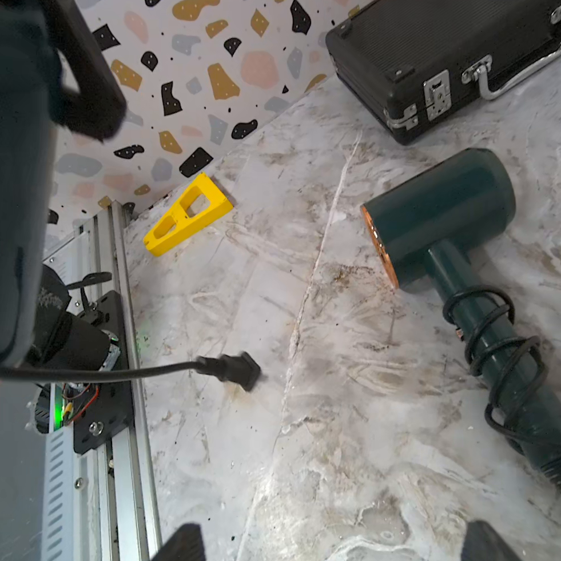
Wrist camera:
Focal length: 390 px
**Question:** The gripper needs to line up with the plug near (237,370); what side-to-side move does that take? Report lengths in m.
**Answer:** left 0.094

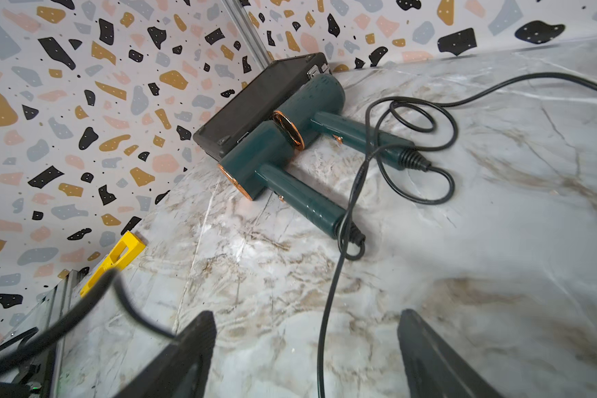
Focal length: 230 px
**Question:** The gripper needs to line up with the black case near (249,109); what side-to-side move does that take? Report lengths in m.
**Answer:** left 0.123

